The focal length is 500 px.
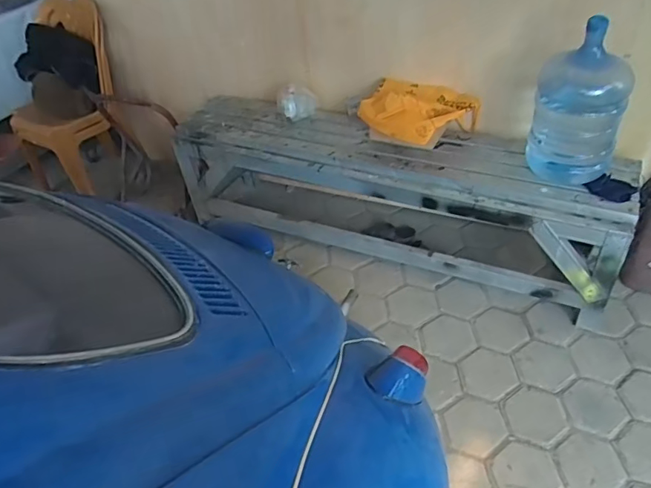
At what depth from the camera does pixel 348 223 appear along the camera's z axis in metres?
2.472

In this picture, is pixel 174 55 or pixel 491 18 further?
pixel 174 55

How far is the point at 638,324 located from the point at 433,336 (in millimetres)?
747

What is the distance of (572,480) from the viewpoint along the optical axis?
1.399 meters

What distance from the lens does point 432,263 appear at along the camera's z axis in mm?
1902

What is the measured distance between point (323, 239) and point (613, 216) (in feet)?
3.788

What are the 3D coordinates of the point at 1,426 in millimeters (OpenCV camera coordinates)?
(-269, 152, 441)

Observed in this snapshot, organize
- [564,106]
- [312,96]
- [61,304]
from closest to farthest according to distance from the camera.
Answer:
1. [61,304]
2. [564,106]
3. [312,96]

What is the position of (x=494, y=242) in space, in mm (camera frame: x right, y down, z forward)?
(700, -8, 2034)

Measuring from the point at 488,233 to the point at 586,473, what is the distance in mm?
966

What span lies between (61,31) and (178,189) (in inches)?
32.51

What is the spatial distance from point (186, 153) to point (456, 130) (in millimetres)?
1108

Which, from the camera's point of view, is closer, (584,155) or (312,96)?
(584,155)

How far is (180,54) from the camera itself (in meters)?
2.403

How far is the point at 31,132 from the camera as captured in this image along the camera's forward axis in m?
2.352

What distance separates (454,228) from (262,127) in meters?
0.912

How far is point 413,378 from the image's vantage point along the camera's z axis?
42.78 inches

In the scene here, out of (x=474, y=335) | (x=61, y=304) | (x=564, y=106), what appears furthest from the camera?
(x=474, y=335)

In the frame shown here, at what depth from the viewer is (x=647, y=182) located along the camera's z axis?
4.954 feet

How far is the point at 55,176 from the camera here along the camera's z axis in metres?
2.634

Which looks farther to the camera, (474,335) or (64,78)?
(64,78)

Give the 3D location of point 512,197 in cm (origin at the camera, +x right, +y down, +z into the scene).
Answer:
(61.9, -15.3, 162.2)

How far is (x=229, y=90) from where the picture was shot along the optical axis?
237.3cm
